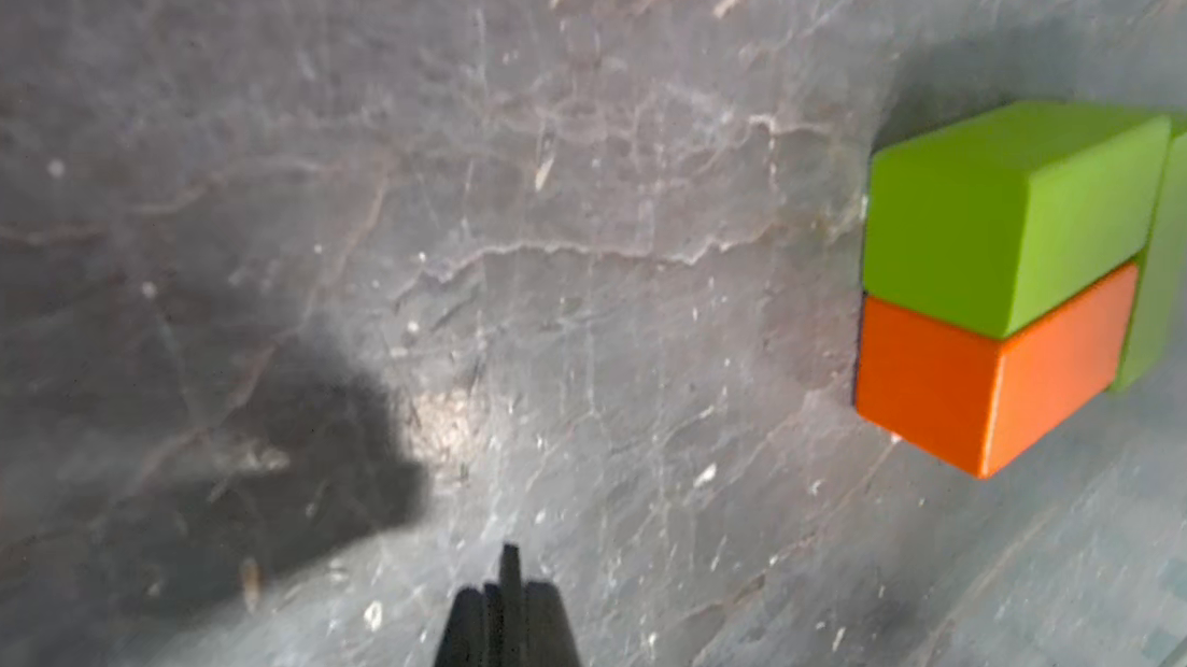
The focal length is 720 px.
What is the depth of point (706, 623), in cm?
15.8
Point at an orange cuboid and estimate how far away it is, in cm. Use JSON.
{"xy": [971, 396], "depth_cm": 14.4}
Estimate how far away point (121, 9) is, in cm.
7.4
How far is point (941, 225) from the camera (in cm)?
14.0
